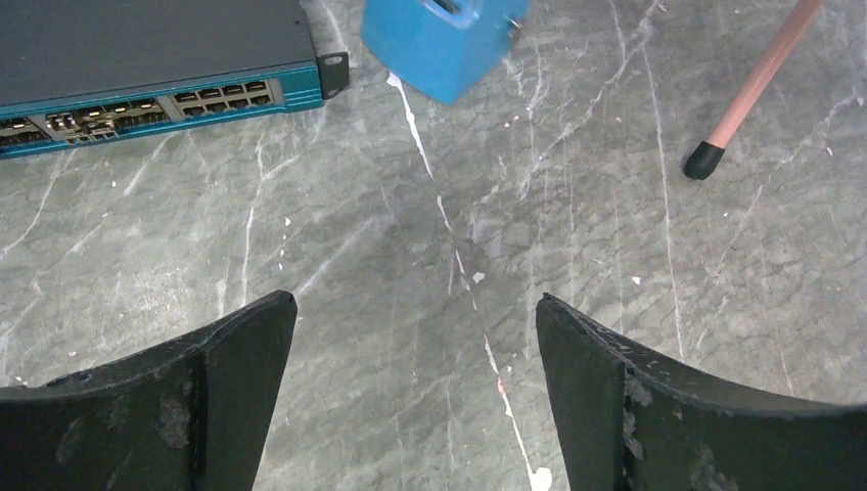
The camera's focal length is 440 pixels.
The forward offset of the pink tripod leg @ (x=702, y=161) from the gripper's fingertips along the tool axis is 174 mm.
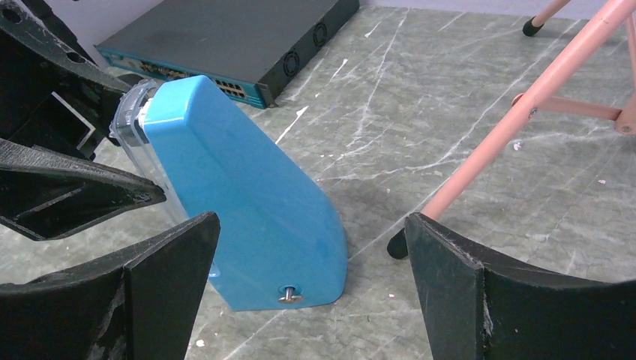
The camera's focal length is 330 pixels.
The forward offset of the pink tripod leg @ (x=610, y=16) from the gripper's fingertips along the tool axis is 93 mm.
